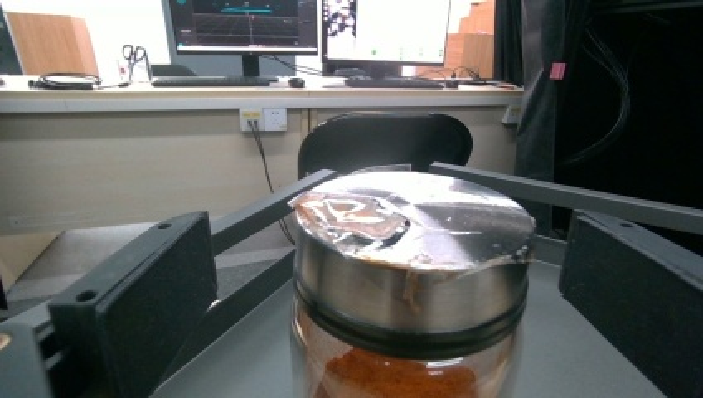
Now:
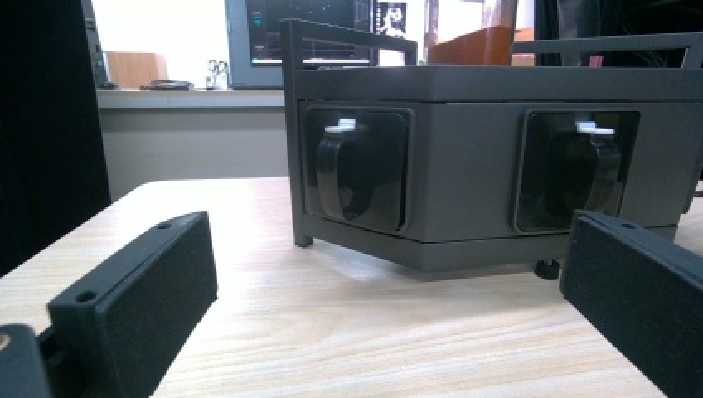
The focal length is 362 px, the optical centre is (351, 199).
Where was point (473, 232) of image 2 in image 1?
out of view
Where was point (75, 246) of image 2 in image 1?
out of view
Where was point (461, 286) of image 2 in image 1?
out of view
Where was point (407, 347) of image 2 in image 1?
out of view
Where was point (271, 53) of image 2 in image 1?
[200, 39]
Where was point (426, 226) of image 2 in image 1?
out of view
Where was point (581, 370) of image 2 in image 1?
out of view
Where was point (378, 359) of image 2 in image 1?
out of view
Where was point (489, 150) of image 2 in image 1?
out of view
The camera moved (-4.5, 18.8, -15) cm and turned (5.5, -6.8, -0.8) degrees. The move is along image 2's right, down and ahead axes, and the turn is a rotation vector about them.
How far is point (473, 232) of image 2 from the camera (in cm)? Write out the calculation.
Match in image 1: out of view, so can't triangulate
Depth ≈ 25.8 cm
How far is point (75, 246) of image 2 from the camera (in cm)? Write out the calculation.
Match in image 1: out of view, so can't triangulate
Depth ≈ 33.1 cm
